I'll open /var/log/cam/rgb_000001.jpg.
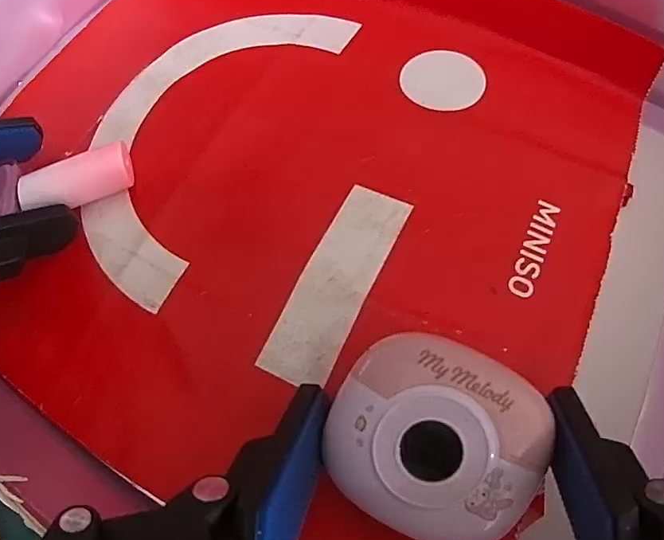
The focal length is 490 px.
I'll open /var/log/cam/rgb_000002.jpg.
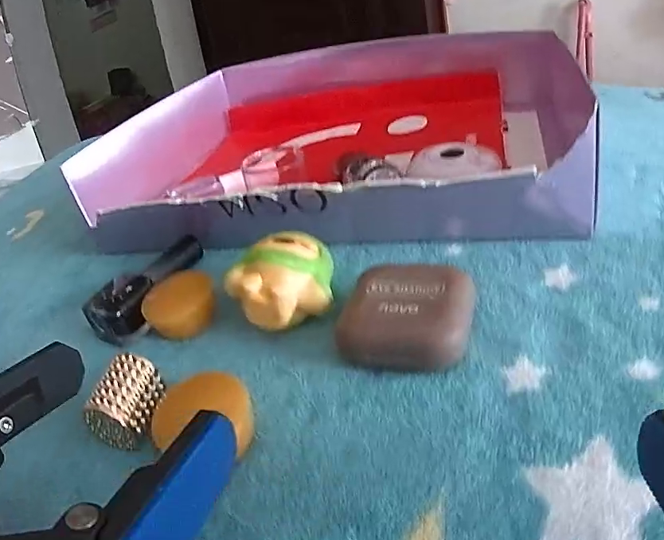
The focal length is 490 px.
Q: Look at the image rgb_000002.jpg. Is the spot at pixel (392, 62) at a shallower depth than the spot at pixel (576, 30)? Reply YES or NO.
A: YES
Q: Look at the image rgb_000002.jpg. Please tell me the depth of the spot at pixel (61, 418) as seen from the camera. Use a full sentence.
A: The spot at pixel (61, 418) lies at roughly 0.194m from the camera.
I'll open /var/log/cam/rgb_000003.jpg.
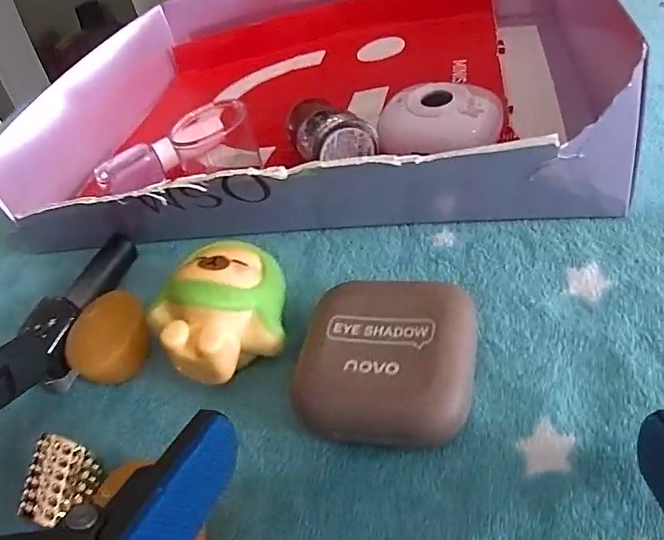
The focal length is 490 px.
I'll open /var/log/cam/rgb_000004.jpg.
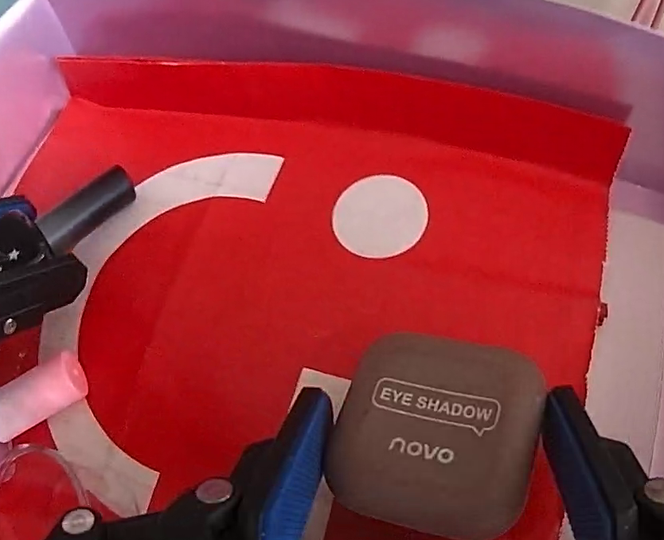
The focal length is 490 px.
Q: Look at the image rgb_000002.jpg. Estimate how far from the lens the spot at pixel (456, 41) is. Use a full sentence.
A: The distance between the lens and the spot at pixel (456, 41) is 0.365m.
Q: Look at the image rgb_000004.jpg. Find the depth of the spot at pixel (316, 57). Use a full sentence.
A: Judging by eye, the spot at pixel (316, 57) is 0.164m from the camera.
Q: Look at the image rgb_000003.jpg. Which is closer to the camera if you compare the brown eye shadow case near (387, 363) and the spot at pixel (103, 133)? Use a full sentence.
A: Comparing the brown eye shadow case near (387, 363) and the spot at pixel (103, 133), the smaller distance from the camera belongs to the brown eye shadow case near (387, 363).
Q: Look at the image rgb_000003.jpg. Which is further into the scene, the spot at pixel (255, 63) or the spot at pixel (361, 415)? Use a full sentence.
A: Of the spot at pixel (255, 63) and the spot at pixel (361, 415), the more distant from the viewpoint is the spot at pixel (255, 63).
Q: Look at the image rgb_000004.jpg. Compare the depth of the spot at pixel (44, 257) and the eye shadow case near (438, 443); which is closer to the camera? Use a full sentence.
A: Between the eye shadow case near (438, 443) and the spot at pixel (44, 257), the nearer to the camera turns out to be the eye shadow case near (438, 443).
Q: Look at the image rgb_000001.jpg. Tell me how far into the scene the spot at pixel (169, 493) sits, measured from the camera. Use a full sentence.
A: Along the camera's viewing axis, the spot at pixel (169, 493) is 0.120m out.
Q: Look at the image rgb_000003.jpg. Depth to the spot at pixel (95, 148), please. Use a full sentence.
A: Seen from the camera, the spot at pixel (95, 148) lies at a depth of 0.303m.
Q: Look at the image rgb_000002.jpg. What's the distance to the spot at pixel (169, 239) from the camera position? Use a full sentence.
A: The spot at pixel (169, 239) is at a depth of 0.285m.
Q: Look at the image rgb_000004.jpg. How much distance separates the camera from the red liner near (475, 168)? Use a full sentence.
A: From the lens, the red liner near (475, 168) is about 0.162m away.
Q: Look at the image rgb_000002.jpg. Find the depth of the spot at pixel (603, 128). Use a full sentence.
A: Seen from the camera, the spot at pixel (603, 128) lies at a depth of 0.315m.
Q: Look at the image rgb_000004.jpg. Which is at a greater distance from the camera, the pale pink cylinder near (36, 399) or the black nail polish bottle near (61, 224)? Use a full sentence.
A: Of the pale pink cylinder near (36, 399) and the black nail polish bottle near (61, 224), the more remote from the camera is the black nail polish bottle.
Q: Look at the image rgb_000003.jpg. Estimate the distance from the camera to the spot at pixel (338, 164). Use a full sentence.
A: In camera coordinates, the spot at pixel (338, 164) has a depth of 0.152m.
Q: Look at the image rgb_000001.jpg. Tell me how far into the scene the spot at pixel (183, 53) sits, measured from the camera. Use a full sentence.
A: The depth of the spot at pixel (183, 53) is 0.187m.
